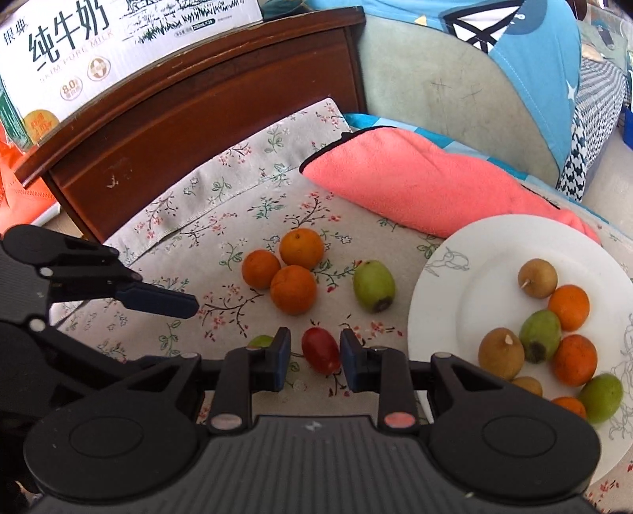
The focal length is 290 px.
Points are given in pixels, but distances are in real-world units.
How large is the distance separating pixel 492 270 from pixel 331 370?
0.429ft

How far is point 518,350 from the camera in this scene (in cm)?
12.1

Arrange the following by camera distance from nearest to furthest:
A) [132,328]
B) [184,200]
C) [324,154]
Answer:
[132,328] → [324,154] → [184,200]

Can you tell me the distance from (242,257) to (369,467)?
22.6cm

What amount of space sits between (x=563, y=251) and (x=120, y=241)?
1.453 ft

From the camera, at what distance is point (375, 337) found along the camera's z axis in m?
0.18

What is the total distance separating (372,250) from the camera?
229mm

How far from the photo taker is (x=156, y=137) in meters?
0.28

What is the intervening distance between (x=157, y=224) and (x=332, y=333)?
238 millimetres

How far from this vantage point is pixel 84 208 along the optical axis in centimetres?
27.2

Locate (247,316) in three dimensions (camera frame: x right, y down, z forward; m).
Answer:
(-0.048, 0.037, 0.213)

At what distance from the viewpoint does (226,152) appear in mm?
328

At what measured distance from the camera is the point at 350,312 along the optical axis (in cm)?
19.5

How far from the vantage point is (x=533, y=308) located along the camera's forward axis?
0.513ft

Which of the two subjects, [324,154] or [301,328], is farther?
[324,154]

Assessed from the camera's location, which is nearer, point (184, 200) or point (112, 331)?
point (112, 331)

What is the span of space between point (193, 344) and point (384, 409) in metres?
0.18

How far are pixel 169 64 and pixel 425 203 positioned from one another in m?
0.29

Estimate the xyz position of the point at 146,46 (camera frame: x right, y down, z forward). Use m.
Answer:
(-0.202, -0.268, 0.240)

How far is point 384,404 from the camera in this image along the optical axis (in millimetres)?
64

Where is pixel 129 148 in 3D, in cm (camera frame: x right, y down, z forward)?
(-20.9, -13.5, 27.0)

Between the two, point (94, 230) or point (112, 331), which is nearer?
point (112, 331)

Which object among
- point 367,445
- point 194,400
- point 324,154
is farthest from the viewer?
point 324,154
